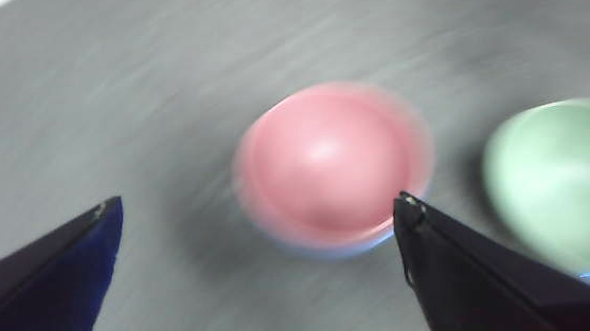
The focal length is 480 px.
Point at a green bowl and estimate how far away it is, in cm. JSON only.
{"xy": [537, 154], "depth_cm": 46.2}
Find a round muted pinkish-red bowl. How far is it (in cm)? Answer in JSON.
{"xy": [325, 162], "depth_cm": 48.4}
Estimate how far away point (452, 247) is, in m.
0.10
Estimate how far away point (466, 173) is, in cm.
46.7
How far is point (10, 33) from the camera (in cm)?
71.0
